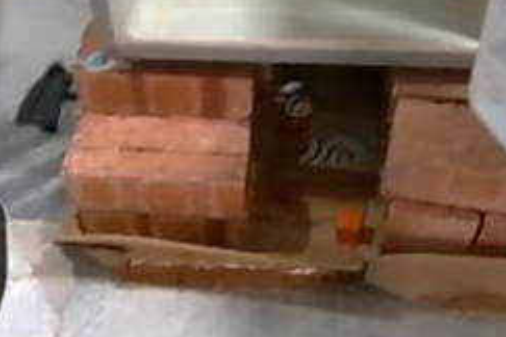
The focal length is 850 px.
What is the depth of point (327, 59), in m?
0.883
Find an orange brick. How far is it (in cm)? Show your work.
Pixel: (417, 227)
Edge pixels: (386, 226), (479, 226)
Size in the image = 479 - 386 = 93 px
Real size: about 9.4 cm
Depth = focal length * real size / size in the image = 850 * 9.4 / 93 = 85.9 cm
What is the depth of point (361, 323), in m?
0.924
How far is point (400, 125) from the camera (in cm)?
86.4
